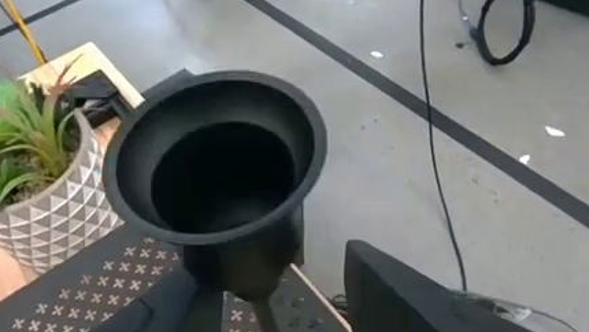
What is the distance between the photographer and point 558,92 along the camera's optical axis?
5.969 ft

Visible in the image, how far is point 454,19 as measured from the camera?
6.998 ft

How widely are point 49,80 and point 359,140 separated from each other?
1.240 meters

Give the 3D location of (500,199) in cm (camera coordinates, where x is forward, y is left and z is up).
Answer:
(152.1, -66.6, -11.1)

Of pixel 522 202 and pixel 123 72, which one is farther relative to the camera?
pixel 123 72

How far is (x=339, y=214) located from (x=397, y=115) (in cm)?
50.8

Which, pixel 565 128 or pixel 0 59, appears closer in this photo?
pixel 565 128

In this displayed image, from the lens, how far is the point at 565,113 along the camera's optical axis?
1.753m

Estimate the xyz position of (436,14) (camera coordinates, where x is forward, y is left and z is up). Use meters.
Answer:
(2.162, -0.647, 0.698)

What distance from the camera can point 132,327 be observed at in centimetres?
6.1

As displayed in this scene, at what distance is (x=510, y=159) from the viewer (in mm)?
1626

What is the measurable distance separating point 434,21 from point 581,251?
1191 mm

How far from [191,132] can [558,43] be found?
2.261 m

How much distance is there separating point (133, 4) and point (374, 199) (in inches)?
65.93

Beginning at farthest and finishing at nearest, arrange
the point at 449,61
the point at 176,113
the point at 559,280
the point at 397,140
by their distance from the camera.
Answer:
the point at 449,61 > the point at 397,140 > the point at 559,280 > the point at 176,113

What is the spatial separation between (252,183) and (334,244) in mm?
1356

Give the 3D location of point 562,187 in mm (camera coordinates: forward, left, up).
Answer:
(1547, -869, -72)

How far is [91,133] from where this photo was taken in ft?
1.267

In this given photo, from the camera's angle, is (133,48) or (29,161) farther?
(133,48)

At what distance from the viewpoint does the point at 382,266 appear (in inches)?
3.56

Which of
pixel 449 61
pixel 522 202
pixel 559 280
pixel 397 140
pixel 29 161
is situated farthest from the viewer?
pixel 449 61

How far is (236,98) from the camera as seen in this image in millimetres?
88

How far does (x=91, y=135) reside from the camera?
15.14 inches
